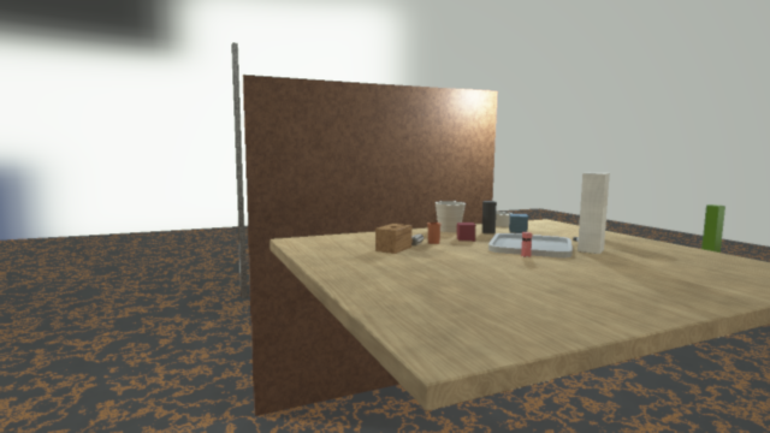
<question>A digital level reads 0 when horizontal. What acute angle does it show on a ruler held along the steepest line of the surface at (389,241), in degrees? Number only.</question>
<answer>90</answer>
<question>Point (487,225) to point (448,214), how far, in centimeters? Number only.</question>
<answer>11</answer>
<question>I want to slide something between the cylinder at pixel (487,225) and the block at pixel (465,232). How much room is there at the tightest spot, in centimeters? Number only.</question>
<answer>8</answer>
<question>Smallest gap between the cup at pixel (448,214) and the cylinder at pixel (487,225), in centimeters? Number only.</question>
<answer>5</answer>
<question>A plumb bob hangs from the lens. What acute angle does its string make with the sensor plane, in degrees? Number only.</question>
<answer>8</answer>
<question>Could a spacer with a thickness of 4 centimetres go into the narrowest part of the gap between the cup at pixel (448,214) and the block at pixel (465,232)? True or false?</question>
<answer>True.</answer>
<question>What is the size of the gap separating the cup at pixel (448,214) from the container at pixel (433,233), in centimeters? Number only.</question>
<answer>14</answer>
